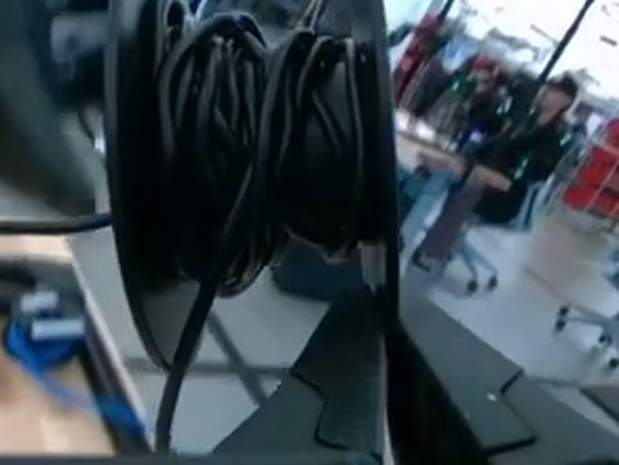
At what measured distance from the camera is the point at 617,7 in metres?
4.37

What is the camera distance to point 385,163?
3.95 inches

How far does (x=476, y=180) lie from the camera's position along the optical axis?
338.0 cm

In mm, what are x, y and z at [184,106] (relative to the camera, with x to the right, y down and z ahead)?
(-21, -21, 114)

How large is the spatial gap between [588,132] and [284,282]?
109.68 inches

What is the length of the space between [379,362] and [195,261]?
2.05 inches

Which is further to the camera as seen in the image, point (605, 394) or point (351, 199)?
point (605, 394)

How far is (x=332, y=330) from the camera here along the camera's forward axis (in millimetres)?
86

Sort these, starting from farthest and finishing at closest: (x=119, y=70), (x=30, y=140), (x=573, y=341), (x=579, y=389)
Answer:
(x=573, y=341), (x=579, y=389), (x=30, y=140), (x=119, y=70)

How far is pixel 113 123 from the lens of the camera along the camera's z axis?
110 millimetres

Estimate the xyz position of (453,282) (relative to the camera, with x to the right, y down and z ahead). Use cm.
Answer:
(84.6, 28.7, 404.3)

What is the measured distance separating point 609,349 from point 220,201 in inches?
173.44

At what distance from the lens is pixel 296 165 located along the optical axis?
11.6 cm

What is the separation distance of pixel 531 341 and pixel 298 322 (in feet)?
5.36

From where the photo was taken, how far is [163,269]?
0.393ft

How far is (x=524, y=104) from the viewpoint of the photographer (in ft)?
11.53

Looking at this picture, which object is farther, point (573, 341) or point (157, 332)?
point (573, 341)

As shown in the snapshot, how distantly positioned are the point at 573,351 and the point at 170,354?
163.58 inches

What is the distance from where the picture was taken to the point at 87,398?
1.913 feet

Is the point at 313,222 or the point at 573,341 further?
the point at 573,341

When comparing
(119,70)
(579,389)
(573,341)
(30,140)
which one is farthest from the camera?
(573,341)

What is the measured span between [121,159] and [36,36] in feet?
0.40

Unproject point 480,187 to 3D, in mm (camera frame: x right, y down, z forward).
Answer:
(864, -233, 3443)
